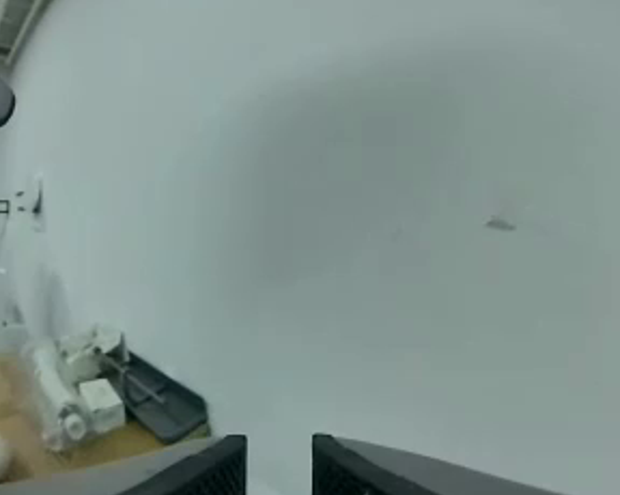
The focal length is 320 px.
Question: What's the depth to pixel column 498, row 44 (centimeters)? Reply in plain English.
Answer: It's 29.2 cm away.

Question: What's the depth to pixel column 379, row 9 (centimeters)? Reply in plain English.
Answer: It's 36.3 cm away.

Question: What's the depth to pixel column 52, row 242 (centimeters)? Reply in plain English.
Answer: It's 104.8 cm away.

